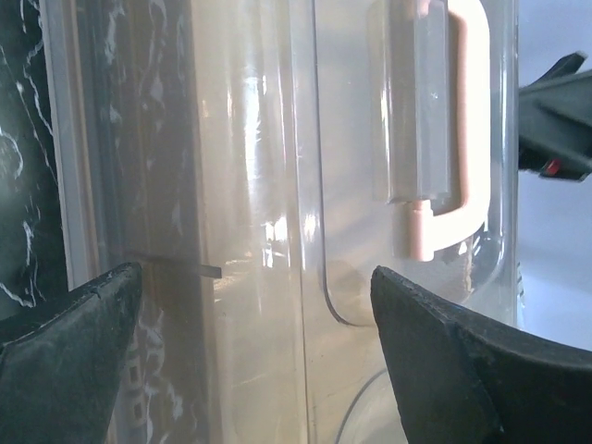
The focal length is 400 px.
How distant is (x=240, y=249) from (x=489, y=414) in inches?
3.13

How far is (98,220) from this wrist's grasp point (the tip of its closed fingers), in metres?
0.065

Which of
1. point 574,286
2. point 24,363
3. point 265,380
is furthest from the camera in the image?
point 574,286

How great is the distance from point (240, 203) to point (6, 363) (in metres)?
0.076

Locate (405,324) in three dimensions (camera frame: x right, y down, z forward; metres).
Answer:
(0.031, 0.029, 0.116)

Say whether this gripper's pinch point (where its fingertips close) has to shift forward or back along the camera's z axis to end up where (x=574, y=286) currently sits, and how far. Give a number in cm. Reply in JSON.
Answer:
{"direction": "forward", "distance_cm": 55.4}

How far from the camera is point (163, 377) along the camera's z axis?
0.134m

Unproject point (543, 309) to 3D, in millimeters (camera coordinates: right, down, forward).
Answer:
(445, 158, 756)

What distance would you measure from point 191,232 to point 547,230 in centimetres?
72.7

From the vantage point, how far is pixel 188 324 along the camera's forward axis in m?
0.128

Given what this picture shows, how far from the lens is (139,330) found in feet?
0.459

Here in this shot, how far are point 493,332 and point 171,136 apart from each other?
105mm

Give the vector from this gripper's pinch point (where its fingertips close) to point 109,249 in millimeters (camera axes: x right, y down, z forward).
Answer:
(-57, -9, 1)

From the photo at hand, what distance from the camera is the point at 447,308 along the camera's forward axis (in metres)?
0.103

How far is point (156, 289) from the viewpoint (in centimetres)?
13.6

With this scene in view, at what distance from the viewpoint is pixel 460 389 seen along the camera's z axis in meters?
0.086

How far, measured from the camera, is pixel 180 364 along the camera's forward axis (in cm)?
13.0

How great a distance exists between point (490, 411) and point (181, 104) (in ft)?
0.370

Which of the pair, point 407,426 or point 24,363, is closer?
point 24,363

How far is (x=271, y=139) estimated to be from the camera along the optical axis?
0.436ft

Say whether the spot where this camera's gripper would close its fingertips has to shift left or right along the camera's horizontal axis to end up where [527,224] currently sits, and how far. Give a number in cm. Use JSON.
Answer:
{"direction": "right", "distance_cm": 40.9}

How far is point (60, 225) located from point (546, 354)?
11.02 inches

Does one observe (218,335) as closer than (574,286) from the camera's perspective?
Yes

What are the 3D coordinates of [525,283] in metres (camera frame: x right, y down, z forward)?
(0.417, 0.112, 0.760)

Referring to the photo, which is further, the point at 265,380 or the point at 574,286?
the point at 574,286

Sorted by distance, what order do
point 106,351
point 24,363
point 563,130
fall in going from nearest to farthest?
point 24,363
point 106,351
point 563,130

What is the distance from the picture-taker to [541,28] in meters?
0.591
